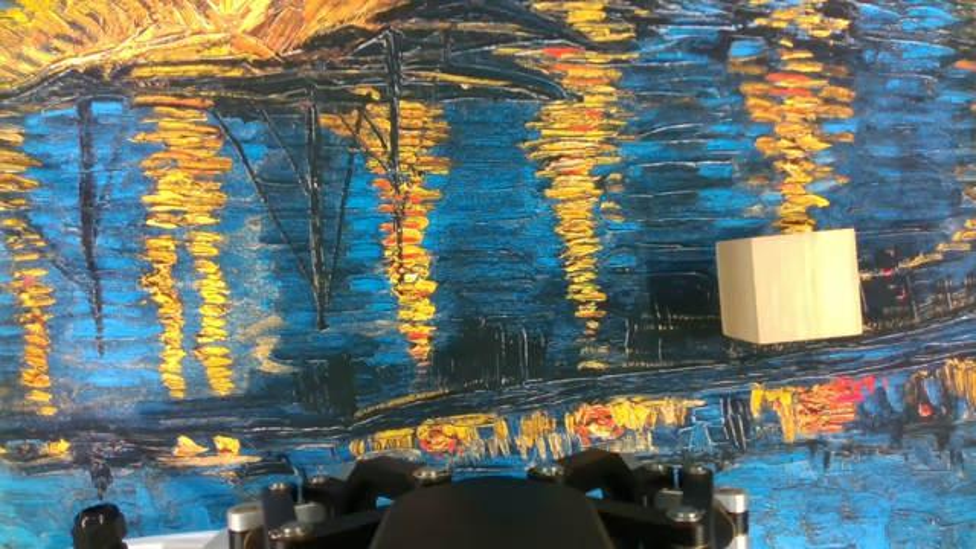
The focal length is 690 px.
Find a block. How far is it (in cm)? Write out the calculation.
Position in the image: (787, 273)
Edges: (784, 236), (794, 340)
Span in the image = sqrt((794 - 784)**2 + (340 - 236)**2) = 104 px
Real span ~ 6.0 cm
Distance = focal length * real span / span in the image = 690 * 6.0 / 104 = 39.8 cm
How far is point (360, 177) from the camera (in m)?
0.44
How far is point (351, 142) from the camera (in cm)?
44.3
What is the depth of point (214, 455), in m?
0.45
